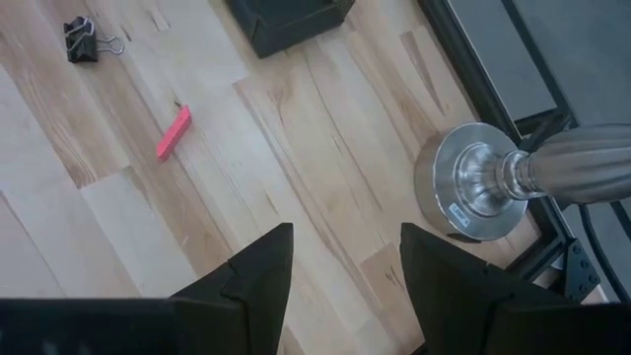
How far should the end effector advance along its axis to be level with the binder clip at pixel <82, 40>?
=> 18.8 centimeters more.
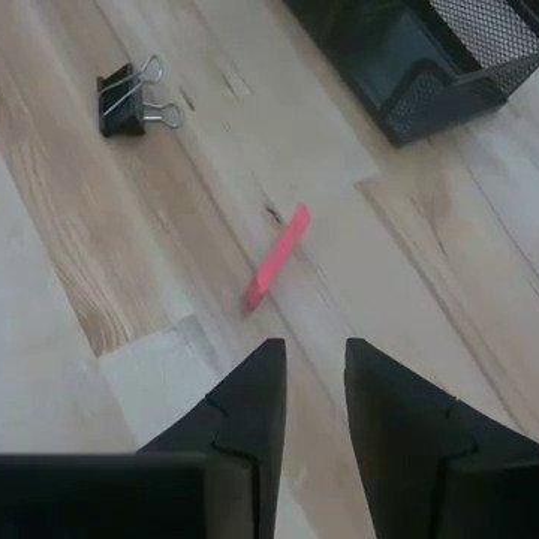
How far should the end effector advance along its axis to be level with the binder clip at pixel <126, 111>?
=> 14.3 centimeters more.
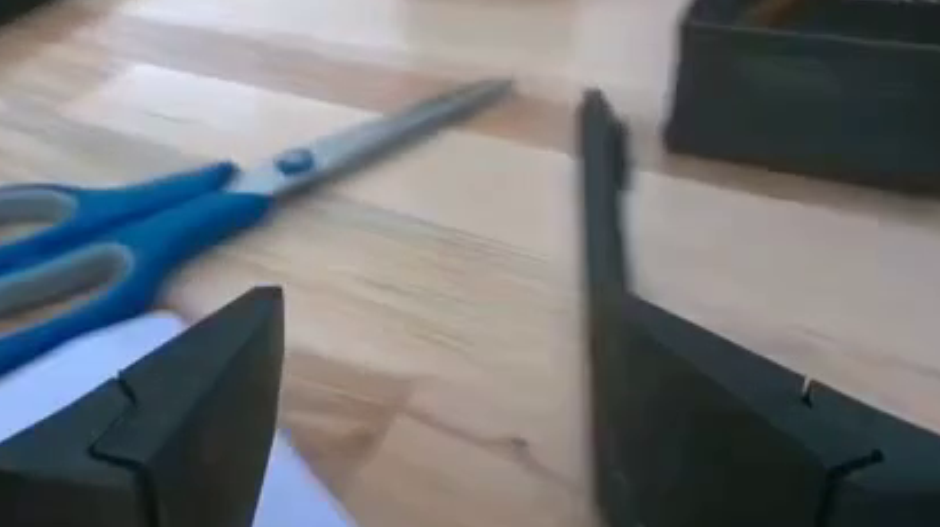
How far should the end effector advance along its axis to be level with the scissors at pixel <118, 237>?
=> 7.9 centimeters more.
